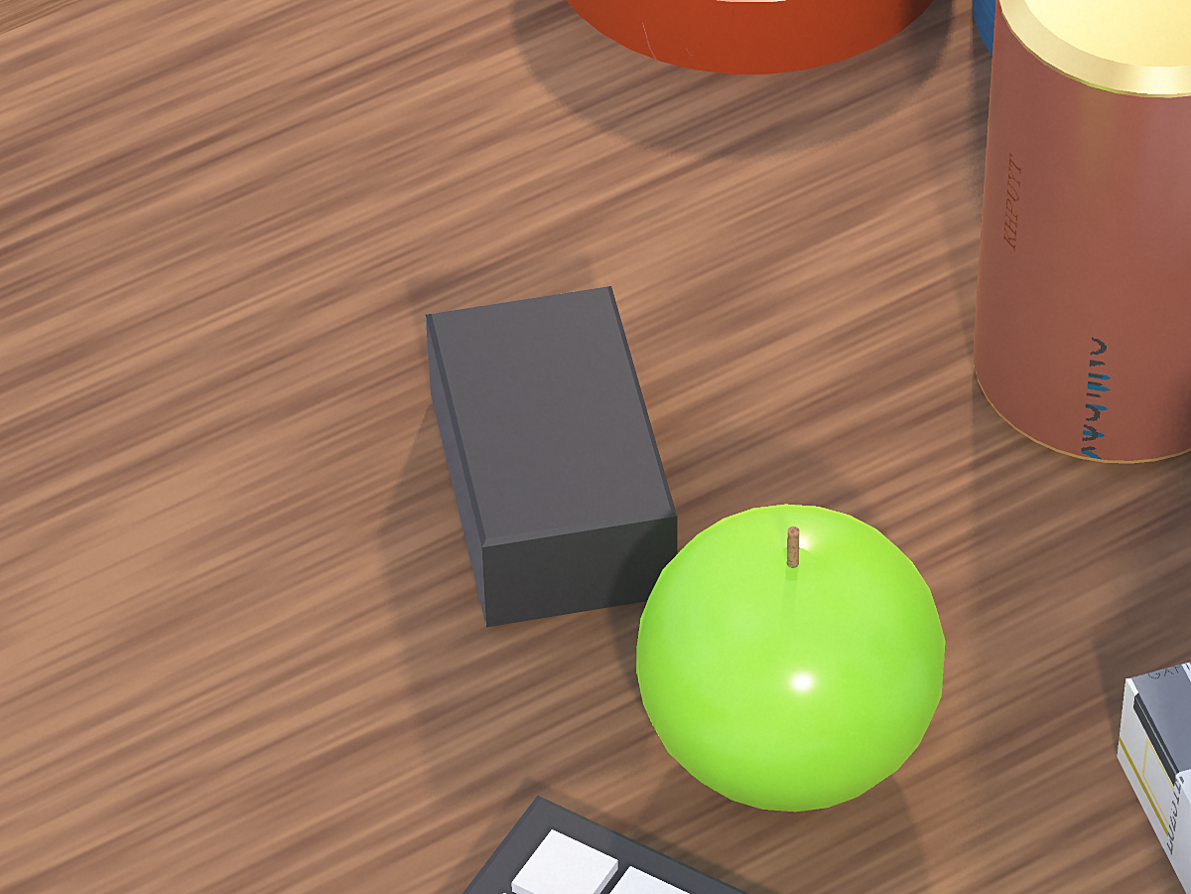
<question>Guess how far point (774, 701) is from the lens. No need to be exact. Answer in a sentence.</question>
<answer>The distance from the camera to point (774, 701) is 88 cm.</answer>
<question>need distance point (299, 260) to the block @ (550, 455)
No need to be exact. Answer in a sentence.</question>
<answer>Measured point to point, point (299, 260) and the block @ (550, 455) are 11 cm apart.</answer>
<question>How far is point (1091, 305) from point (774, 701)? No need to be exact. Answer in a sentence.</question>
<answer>The real-world distance between point (1091, 305) and point (774, 701) is approximately 13 cm.</answer>
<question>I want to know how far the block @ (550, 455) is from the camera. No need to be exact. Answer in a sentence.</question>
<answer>From where the picture was taken, the block @ (550, 455) is about 96 cm away.</answer>
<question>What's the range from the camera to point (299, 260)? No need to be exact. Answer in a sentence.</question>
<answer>Point (299, 260) lies at roughly 104 cm from the camera.</answer>
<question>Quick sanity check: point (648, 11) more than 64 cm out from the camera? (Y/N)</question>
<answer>Y.</answer>
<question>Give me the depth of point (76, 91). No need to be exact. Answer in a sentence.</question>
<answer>From the lens, point (76, 91) is about 108 cm away.</answer>
